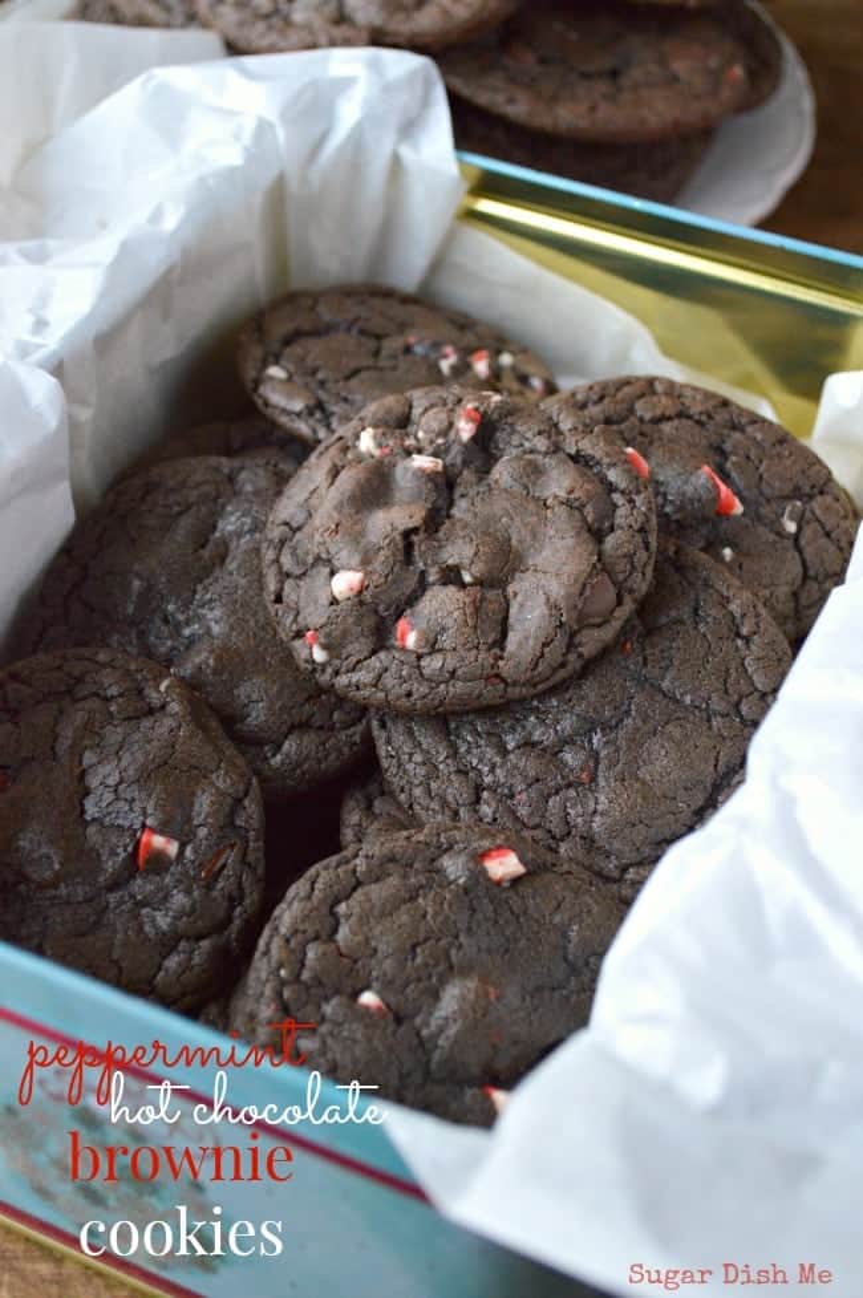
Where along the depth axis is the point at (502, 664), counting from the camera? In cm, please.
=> 34.6 cm
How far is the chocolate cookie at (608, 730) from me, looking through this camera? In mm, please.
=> 358 mm
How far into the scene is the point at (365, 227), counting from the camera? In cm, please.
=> 44.7 cm
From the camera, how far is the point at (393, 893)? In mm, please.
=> 328 mm
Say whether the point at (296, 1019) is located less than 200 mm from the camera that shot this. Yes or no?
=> no
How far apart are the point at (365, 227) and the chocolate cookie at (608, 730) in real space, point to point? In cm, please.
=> 14.8 cm
